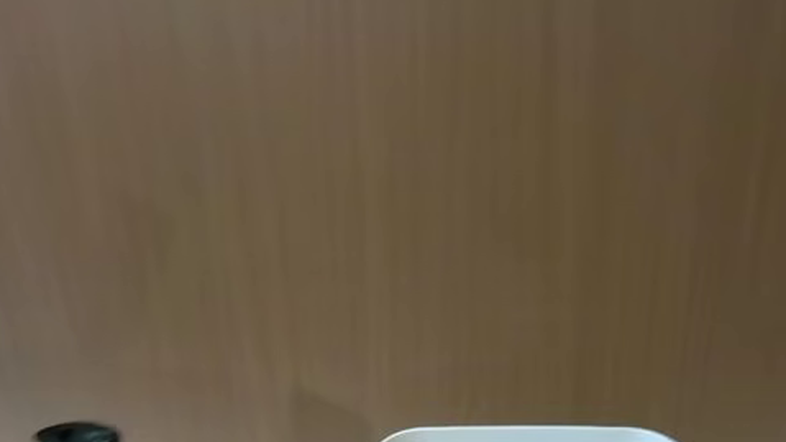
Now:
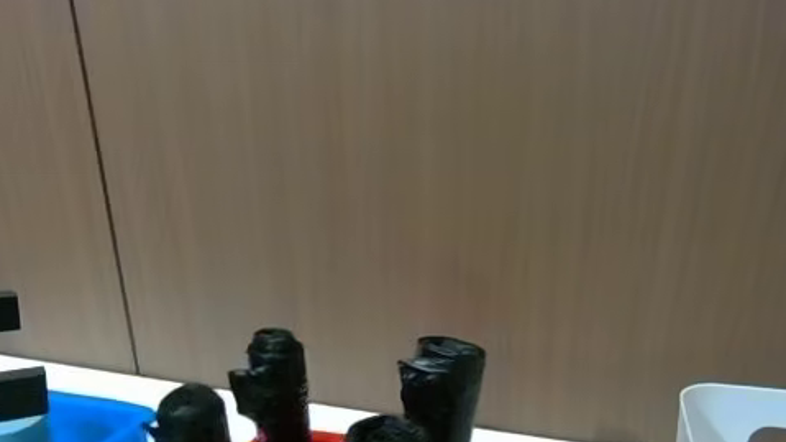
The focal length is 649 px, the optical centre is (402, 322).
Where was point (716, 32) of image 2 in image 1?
[382, 41]
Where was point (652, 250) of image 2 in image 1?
[359, 279]
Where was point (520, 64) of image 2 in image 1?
[183, 81]
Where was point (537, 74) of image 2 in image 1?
[202, 92]
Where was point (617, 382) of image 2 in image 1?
[350, 420]
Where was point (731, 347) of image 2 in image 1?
[455, 374]
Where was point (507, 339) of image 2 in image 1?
[227, 386]
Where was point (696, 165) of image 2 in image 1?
[387, 186]
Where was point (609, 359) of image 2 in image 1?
[337, 397]
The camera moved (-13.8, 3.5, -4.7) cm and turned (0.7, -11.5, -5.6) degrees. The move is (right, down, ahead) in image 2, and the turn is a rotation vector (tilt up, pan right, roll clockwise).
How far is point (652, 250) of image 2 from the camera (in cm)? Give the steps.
Match in image 1: (359, 279)
Lens distortion: small
Corrected for the turn = (359, 279) rotated by (-0.7, 11.5, 5.6) degrees = (494, 289)
Shift in x = 494 − 652 = -158 px
Pixels from centre = 494 − 402 = 92 px
Depth = (focal length × move right − pixels from centre × move ahead) ÷ shift = (649 × (-13.8) − 92 × (-4.7)) ÷ (-158) = (-8956.2 − (-432.4)) ÷ (-158) = -8523.8 ÷ (-158) = 53.9 cm
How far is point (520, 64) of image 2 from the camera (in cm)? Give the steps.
Match in image 1: (183, 81)
Lens distortion: small
Corrected for the turn = (183, 81) rotated by (-0.7, 11.5, 5.6) degrees = (344, 87)
Shift in x = 344 − 520 = -176 px
Pixels from centre = 344 − 402 = -58 px
Depth = (focal length × move right − pixels from centre × move ahead) ÷ shift = (649 × (-13.8) − (-58) × (-4.7)) ÷ (-176) = (-8956.2 − 272.6) ÷ (-176) = -9228.8 ÷ (-176) = 52.4 cm
